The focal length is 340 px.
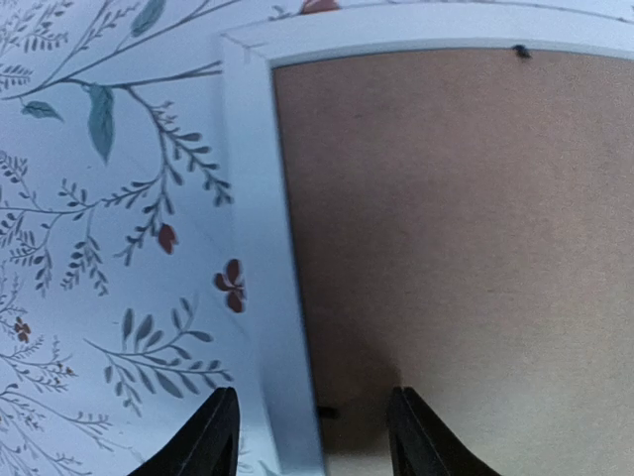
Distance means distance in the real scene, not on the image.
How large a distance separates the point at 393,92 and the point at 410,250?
49 millimetres

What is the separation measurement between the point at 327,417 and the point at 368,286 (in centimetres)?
4.7

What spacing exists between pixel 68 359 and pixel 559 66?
0.236m

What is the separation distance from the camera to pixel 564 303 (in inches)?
3.61

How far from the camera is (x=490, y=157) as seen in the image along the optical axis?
94 millimetres

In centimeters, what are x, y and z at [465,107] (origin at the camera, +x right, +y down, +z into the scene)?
(4.8, -4.0, 9.5)

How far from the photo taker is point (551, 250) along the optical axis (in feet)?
0.304

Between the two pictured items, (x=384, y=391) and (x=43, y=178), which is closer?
(x=384, y=391)

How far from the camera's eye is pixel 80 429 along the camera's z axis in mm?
119

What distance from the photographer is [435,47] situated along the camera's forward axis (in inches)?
3.77

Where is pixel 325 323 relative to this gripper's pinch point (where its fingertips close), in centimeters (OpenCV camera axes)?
(0.3, -2.5, 0.6)

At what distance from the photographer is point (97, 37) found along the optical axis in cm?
11.8

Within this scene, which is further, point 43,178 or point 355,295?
point 43,178

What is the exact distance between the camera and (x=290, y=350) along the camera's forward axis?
0.102 metres

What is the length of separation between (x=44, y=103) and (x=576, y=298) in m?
0.242

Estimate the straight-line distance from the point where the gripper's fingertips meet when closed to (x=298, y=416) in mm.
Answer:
14

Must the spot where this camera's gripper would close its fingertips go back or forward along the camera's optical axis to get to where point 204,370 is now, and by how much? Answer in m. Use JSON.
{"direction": "forward", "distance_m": 0.018}

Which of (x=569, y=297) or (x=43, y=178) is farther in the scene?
(x=43, y=178)

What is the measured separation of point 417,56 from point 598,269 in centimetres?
9.7

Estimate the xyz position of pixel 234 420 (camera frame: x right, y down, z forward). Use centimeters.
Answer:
(-2.4, 5.6, 8.9)

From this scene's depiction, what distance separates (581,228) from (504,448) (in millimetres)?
83

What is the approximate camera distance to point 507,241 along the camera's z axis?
9.4 cm

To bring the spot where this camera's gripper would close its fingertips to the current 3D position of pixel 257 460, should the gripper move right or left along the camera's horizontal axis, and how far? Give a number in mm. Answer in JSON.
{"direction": "left", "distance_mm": 23}

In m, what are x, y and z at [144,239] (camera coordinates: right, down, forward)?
(-0.063, 0.002, 0.114)

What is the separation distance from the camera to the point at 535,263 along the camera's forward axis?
9.3 centimetres
